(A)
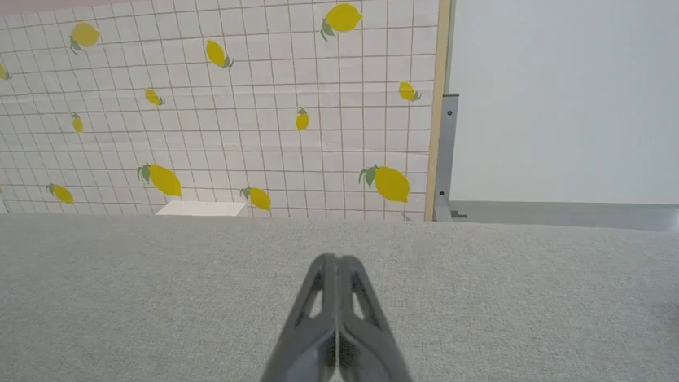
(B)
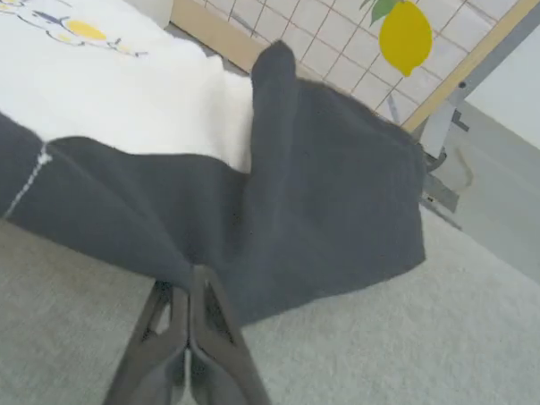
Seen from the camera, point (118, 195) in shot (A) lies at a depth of 109 cm.
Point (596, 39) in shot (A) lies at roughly 91 cm from the camera.
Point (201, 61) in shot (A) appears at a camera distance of 91 cm.
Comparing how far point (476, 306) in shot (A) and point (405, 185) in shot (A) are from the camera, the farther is point (405, 185) in shot (A).
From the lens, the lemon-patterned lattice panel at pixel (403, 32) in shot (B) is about 69 cm away.
